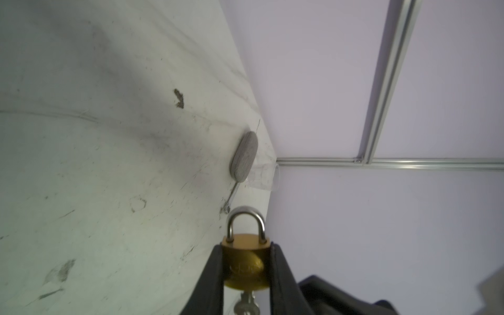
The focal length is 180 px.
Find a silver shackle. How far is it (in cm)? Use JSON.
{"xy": [244, 209], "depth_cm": 9.8}
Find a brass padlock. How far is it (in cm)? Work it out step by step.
Pixel: (245, 248)
Edge pixels: (244, 290), (246, 206)
Span in pixels = sqrt((246 - 244)^2 + (290 - 206)^2) = 84 px
True span: about 3.7 cm
Depth = focal length * true span / span in pixels = 180 * 3.7 / 84 = 7.9 cm
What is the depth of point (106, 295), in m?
0.207
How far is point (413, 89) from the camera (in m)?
0.483
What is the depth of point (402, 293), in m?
0.547
